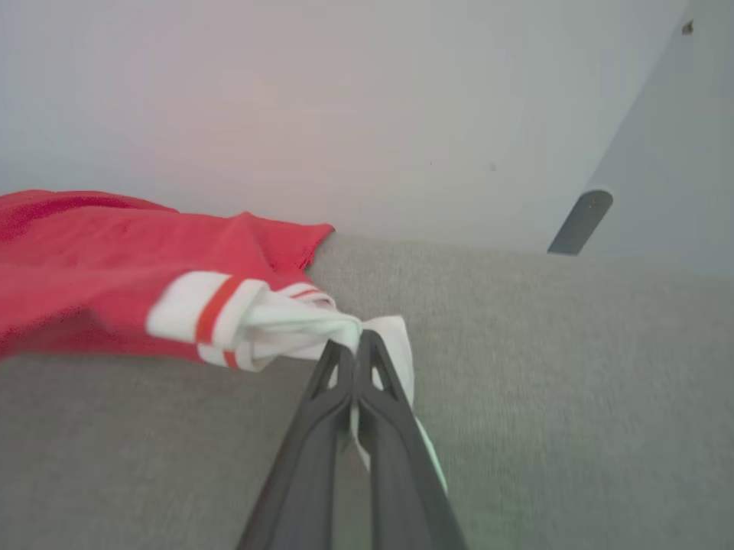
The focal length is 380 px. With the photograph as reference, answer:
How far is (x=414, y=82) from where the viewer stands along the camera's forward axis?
0.350 metres

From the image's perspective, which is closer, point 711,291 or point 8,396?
point 8,396

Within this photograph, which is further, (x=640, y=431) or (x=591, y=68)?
(x=591, y=68)

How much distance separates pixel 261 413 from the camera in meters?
0.193

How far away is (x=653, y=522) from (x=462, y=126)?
13.13 inches

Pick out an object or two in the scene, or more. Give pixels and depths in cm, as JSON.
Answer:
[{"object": "pale wall", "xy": [245, 92], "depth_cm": 37.0}]

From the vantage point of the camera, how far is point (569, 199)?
17.16 inches

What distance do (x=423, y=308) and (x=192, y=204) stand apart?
381 mm

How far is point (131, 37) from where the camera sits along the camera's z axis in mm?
335

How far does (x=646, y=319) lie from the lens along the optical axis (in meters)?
0.256

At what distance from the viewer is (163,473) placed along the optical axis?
0.173 m

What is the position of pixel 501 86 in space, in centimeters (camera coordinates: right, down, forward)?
(12.2, -17.1, 34.6)

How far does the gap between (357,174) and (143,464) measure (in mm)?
346

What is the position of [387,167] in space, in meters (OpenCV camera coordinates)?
(0.022, -0.119, 0.423)

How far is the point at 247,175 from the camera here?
1.471 feet

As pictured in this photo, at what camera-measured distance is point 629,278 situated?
0.279m

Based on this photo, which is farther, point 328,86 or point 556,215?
point 556,215

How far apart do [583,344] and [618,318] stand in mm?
38
